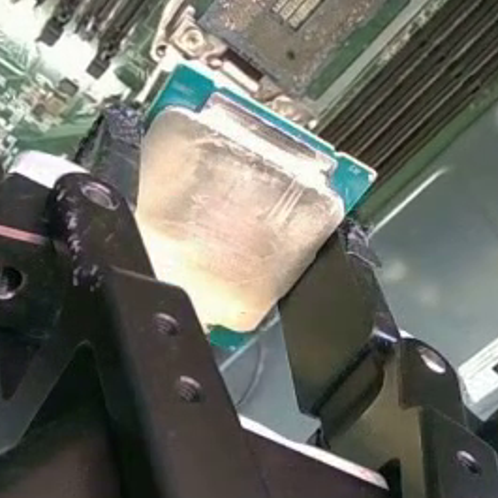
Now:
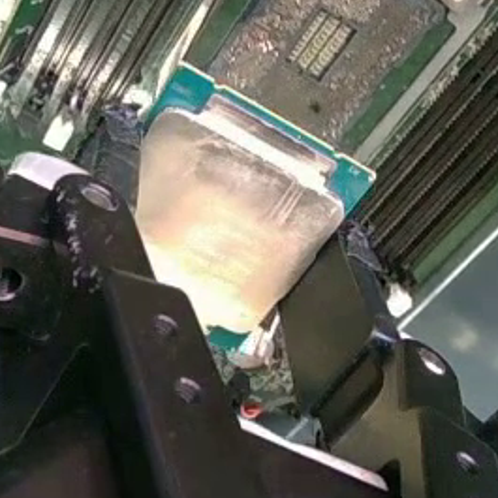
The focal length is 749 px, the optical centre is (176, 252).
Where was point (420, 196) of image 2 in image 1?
[369, 143]
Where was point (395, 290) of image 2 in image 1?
hidden
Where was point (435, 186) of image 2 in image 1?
[382, 135]
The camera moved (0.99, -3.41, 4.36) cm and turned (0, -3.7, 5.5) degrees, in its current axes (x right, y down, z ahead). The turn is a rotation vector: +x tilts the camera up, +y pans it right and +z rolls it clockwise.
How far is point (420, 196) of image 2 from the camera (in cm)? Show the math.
In image 1: (369, 143)
Lens distortion: small
Without the rotation = (369, 143) rotated by (0, 3.7, -5.5) degrees = (410, 120)
Shift in y = 120 - 196 = -76 px
Pixels from centre = 120 - 252 = -132 px
Depth = (focal length * move down - pixels from centre * move ahead) / shift = (749 * (-3.41) - (-132) * 4.36) / (-76) = (-2554.09 - (-575.52)) / (-76) = -1978.57 / (-76) = 26.0 cm
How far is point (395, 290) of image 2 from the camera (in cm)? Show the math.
In image 1: hidden, so can't triangulate
Depth ≈ 26.7 cm
